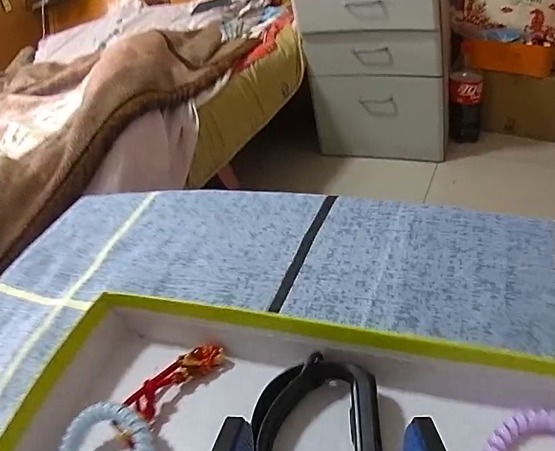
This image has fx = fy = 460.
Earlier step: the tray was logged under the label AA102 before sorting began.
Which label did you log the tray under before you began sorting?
Label AA102
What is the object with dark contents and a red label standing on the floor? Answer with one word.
Bottle
The blue speckled tablecloth at [439, 264] is how far from the camera (inches)? Round it. Digits only.
9
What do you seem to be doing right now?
I seem to be handling or sorting small bands and ties in a shallow tray.
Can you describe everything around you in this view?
In front of me is a shallow white tray with a yellow-green rim, holding coiled ties, a red and orange corded item and a black looped object, on a speckled blue surface. Behind it is a bed with a brown blanket, next to a pale set of drawers. A bottle of dark drink with a red label stands on the tiled floor by the drawers.
How far apart are the spot at [321, 443] and the spot at [249, 375] in real space, point to point (inches)? Round it. Digits only.
2
